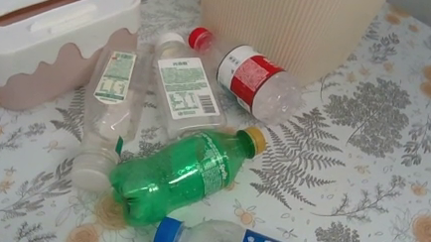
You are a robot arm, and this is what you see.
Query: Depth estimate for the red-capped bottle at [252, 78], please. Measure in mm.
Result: 432 millimetres
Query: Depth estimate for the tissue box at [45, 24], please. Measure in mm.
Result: 407 millimetres
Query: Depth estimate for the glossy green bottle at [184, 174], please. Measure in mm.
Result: 350 millimetres
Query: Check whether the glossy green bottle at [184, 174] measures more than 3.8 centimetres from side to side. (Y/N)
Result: Y
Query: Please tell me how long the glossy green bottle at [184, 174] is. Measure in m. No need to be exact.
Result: 0.16 metres
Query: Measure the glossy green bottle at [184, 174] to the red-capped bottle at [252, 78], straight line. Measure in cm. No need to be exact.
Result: 15 centimetres
